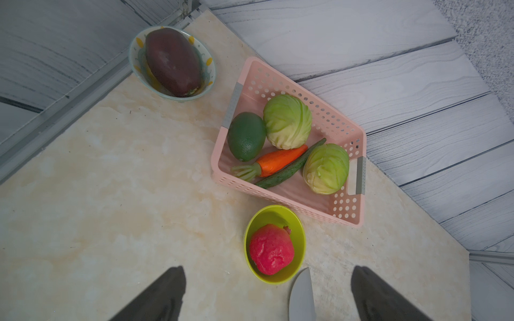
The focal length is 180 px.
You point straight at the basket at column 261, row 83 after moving 0.0 cm to the left and 6.8 cm up.
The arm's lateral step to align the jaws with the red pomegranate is 1.5 cm to the right.
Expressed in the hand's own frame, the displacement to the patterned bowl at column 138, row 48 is 18.0 cm to the left, 11.5 cm up and 24.4 cm forward.
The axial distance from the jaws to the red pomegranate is 11.7 cm.
